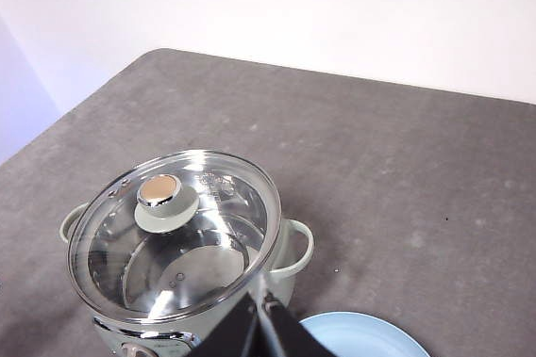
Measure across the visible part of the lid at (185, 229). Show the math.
True span ~ 23.7 cm
Endpoints: (79, 293), (270, 179)
Span in pixels = sqrt((270 - 79)**2 + (293 - 179)**2) = 222 px
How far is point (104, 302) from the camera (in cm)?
43.0
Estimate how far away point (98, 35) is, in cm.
118.3
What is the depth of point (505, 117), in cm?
68.3
